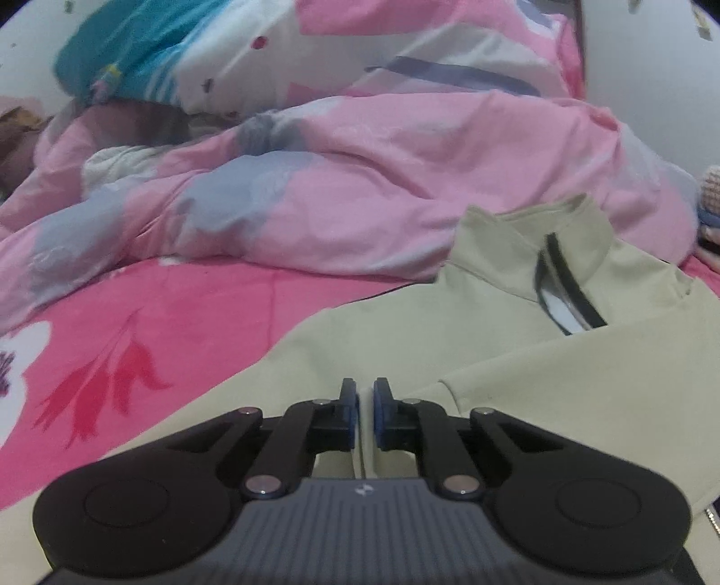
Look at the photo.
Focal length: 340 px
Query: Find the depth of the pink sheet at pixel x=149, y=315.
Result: 278 millimetres
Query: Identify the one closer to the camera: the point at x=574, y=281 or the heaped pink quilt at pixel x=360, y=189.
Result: the point at x=574, y=281
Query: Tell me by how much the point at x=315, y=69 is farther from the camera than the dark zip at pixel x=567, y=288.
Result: 127 millimetres
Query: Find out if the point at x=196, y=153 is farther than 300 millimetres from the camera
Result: yes
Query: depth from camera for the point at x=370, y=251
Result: 306 millimetres
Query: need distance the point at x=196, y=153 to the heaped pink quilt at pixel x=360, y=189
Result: 270 millimetres
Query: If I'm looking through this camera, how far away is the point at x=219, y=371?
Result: 221 millimetres
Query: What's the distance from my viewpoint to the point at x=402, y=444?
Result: 97 millimetres
